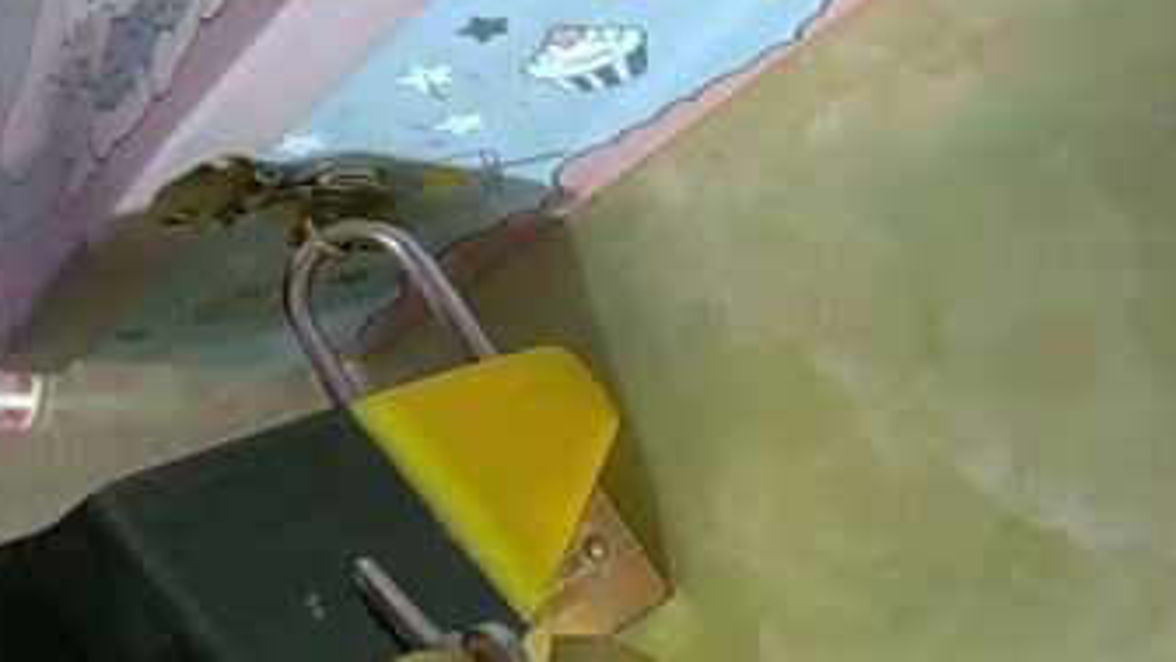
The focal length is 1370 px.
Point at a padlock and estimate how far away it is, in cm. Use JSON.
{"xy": [498, 439], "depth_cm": 17.9}
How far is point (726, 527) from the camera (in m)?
0.194
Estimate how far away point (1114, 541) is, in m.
0.147
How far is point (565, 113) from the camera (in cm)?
19.9
